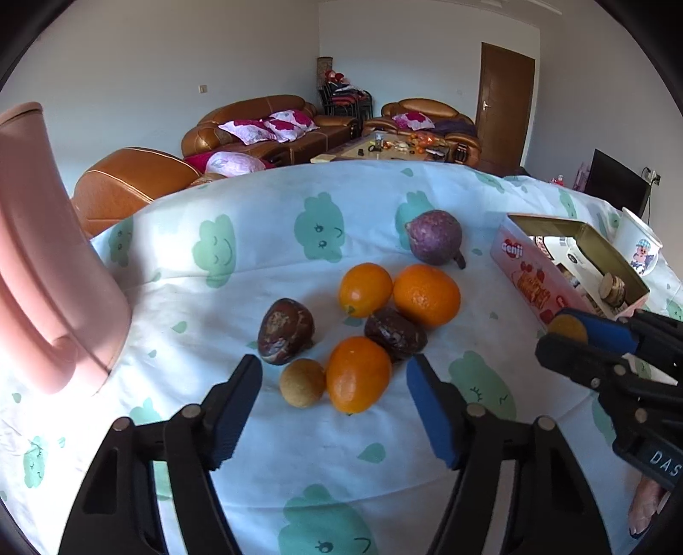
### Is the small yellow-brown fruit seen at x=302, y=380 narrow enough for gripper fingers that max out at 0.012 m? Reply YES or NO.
NO

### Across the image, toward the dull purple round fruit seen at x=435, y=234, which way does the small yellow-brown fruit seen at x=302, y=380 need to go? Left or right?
right

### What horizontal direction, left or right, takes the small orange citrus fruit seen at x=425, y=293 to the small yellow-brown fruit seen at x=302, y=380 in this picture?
left

